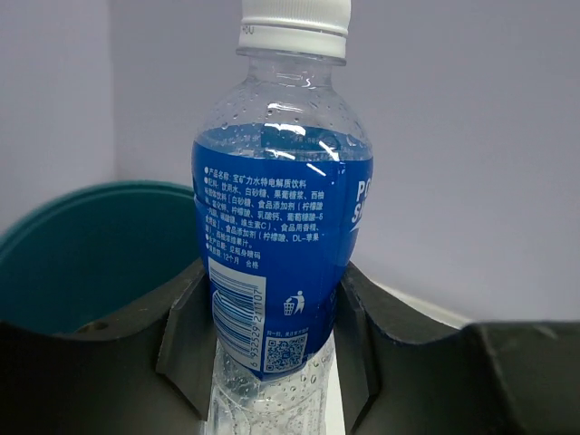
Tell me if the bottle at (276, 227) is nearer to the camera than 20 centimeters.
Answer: yes
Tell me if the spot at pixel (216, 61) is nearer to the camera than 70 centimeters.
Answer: yes
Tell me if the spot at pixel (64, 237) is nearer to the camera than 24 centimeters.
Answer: no
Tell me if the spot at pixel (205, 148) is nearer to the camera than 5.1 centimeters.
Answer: no
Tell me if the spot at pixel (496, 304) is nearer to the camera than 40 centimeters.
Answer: no
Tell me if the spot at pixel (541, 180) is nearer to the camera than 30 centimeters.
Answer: no
